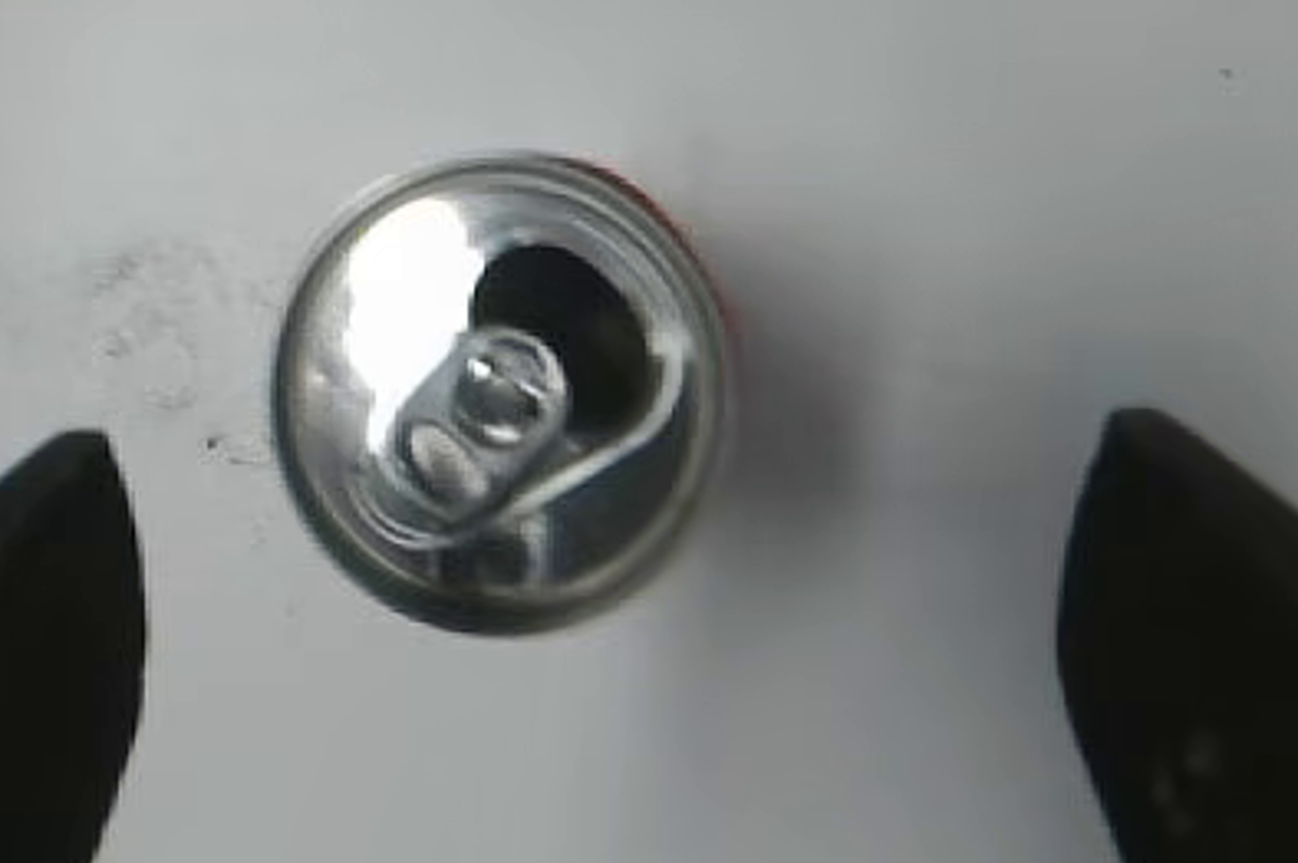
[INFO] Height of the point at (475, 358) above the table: 0.142 m
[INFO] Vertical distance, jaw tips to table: 0.195 m
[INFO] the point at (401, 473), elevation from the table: 0.141 m
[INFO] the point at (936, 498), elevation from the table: 0.000 m
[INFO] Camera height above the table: 0.317 m
